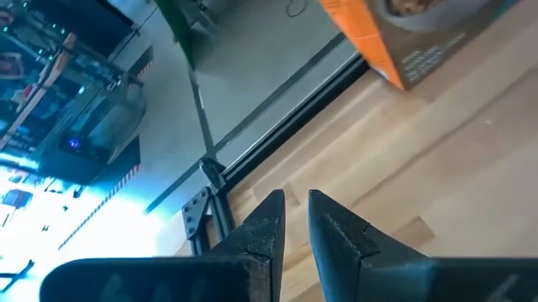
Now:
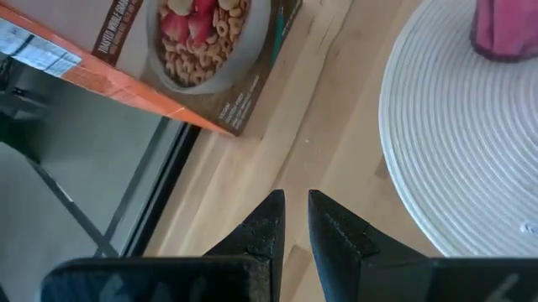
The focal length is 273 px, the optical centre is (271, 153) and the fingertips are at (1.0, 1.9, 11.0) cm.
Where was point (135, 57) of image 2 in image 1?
out of view
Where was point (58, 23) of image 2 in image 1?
out of view
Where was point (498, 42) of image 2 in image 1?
out of view
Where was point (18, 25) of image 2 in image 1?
out of view
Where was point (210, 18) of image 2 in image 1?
out of view
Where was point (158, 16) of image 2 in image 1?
out of view
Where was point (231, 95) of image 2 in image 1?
[426, 42]
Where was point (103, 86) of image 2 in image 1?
out of view
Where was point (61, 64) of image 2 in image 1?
out of view
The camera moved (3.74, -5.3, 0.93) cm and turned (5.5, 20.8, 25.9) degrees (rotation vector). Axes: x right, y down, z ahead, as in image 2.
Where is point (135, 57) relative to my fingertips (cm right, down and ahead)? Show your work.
In image 1: out of view, so can't triangulate
Estimated depth ≈ 21.5 cm
Right of the camera ≈ -10.8 cm
Down from the camera ≈ -7.7 cm
Offset = (right, down, depth) − fingertips = (-10.8, -7.7, 21.5) − (1.0, 1.9, 11.0) = (-11.8, -9.6, 10.5) cm
If I closed now, would that point be between the fingertips? no
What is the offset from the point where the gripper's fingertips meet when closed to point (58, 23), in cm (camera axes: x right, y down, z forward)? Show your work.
In image 1: out of view, so can't triangulate
Estimated depth ≈ 17.2 cm
Right of the camera ≈ -13.6 cm
Down from the camera ≈ -8.3 cm
Offset = (right, down, depth) − fingertips = (-13.6, -8.3, 17.2) − (1.0, 1.9, 11.0) = (-14.6, -10.2, 6.2) cm
If I closed now, would that point be between the fingertips? no
